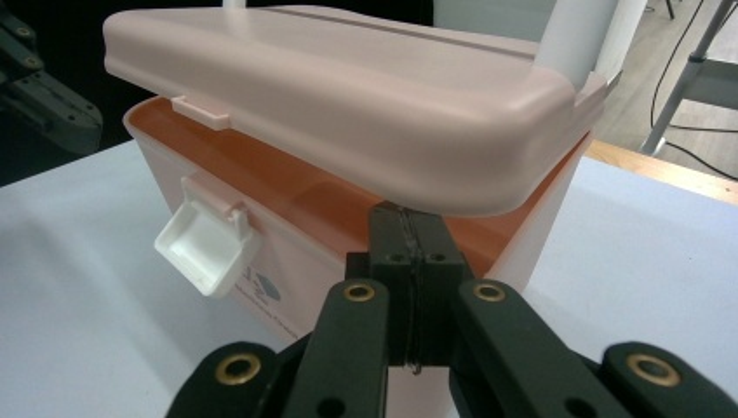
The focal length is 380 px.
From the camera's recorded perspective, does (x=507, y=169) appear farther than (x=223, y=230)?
No

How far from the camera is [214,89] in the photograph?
12.1 cm

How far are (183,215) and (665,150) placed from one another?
1968 millimetres

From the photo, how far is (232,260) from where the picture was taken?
5.98 inches

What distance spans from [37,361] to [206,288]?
0.577ft

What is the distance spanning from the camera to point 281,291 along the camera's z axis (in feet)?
0.607

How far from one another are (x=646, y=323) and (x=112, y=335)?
34.9 centimetres

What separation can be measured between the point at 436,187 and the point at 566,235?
0.896ft

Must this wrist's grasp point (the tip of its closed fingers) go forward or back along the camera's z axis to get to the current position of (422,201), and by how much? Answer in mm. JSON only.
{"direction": "back", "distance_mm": 33}

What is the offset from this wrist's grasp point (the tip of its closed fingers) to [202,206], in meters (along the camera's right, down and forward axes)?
(-0.079, -0.007, 0.047)

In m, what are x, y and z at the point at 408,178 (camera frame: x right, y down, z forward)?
(0.008, -0.006, 0.079)

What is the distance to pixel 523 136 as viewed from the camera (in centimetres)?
7.3

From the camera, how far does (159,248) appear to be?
0.551ft

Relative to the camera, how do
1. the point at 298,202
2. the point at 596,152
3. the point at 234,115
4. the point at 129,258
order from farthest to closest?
the point at 596,152 > the point at 129,258 > the point at 298,202 > the point at 234,115

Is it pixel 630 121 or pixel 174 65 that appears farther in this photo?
pixel 630 121

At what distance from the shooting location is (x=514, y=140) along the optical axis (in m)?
0.072

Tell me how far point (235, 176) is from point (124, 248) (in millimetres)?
209

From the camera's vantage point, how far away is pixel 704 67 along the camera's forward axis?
1.290 meters

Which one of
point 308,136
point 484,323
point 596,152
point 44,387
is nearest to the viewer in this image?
point 484,323

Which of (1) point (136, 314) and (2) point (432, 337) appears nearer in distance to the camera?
(2) point (432, 337)

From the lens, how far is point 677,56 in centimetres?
233.7

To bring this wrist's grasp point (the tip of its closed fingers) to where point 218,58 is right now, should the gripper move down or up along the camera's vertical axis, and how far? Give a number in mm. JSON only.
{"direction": "up", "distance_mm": 51}

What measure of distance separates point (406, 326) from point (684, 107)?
96.02 inches

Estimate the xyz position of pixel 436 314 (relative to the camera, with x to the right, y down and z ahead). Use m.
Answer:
(0.014, 0.022, 0.077)

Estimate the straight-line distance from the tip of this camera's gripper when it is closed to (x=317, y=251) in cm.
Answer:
2.6

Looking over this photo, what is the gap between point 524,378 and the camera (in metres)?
0.050

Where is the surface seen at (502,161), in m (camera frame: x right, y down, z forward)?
(0.026, -0.009, 0.073)
